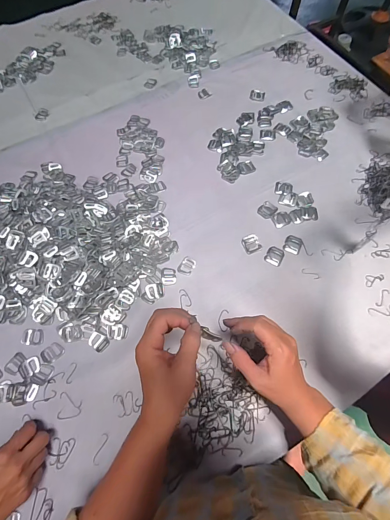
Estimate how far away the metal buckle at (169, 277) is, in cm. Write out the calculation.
Endpoints: (167, 268), (167, 285)
Actual size ≈ 3.2 cm
Size in pixels = 285 - 268 = 17 px
Focal length ≈ 290 px
Distance from the camera = focal length * actual size / size in pixels = 290 * 3.2 / 17 = 54.6 cm
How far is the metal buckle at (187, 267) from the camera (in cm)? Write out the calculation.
Endpoints: (191, 258), (181, 274)
Actual size ≈ 3.4 cm
Size in pixels = sqrt((191 - 181)^2 + (274 - 258)^2) = 19 px
Distance from the camera = focal length * actual size / size in pixels = 290 * 3.4 / 19 = 51.9 cm
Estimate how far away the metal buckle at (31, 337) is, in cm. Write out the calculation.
Endpoints: (22, 337), (43, 337)
Actual size ≈ 3.6 cm
Size in pixels = 43 - 22 = 21 px
Distance from the camera = focal length * actual size / size in pixels = 290 * 3.6 / 21 = 49.7 cm
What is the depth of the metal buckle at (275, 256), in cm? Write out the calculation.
Endpoints: (278, 248), (271, 264)
Actual size ≈ 3.4 cm
Size in pixels = sqrt((278 - 271)^2 + (264 - 248)^2) = 17 px
Distance from the camera = focal length * actual size / size in pixels = 290 * 3.4 / 17 = 58.0 cm
